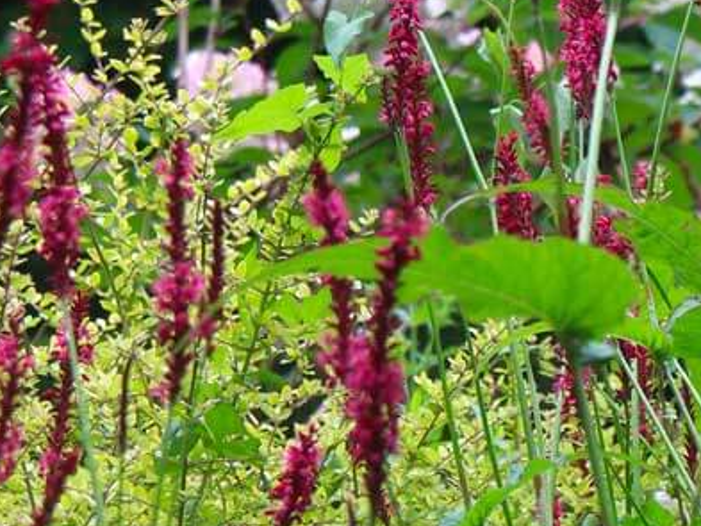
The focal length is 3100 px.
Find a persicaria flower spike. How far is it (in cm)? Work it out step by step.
Location: (379, 364)
Edge pixels: (375, 517), (398, 204)
Size in pixels = √((398 - 375)² + (517 - 204)²) = 314 px
Actual size ≈ 10.7 cm
Depth = focal length × actual size / size in pixels = 3100 × 10.7 / 314 = 105.6 cm
